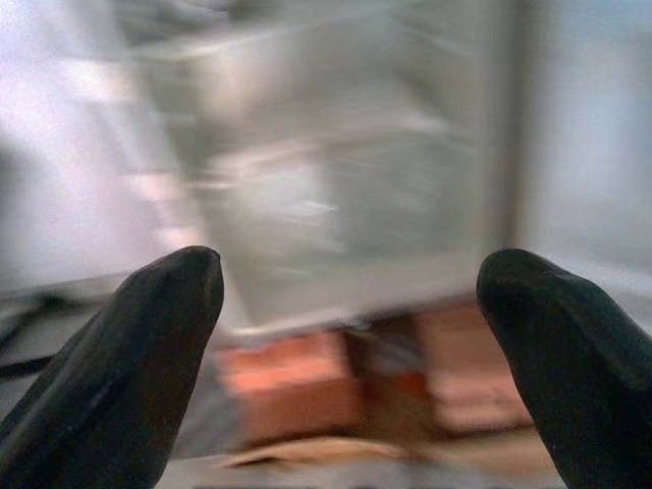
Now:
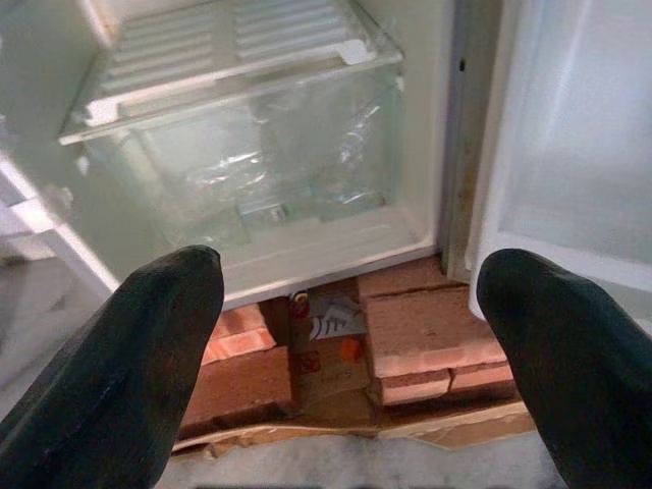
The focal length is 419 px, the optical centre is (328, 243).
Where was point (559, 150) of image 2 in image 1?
[571, 171]
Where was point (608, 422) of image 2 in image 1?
on the gripper
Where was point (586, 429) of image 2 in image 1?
on the gripper
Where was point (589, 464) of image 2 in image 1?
on the gripper
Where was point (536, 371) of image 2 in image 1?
on the gripper
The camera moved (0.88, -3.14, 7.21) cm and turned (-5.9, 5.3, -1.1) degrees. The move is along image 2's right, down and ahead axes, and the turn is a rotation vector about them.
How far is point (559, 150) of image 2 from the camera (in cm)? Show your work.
In image 1: (571, 171)
Lens distortion: small
With the camera's turn undone = (571, 171) rotated by (5.9, -5.3, 1.1) degrees = (528, 134)
Disparity in x = 528 - 559 = -31 px
Pixels from centre = 528 - 328 = 200 px
Depth = (focal length * move right - pixels from centre * move ahead) / disparity = (419 * 0.88 - 200 * 7.21) / (-31) = (368.72 - 1442) / (-31) = -1073.28 / (-31) = 34.6 cm
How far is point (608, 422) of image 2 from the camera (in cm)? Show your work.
In image 1: it moves with the camera, so can't triangulate
Estimated depth ~ 6.1 cm
